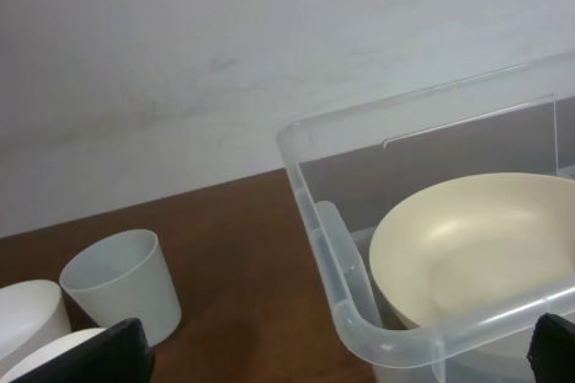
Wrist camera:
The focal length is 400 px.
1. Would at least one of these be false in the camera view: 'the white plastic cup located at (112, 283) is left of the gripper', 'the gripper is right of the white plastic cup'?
no
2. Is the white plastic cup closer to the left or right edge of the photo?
left
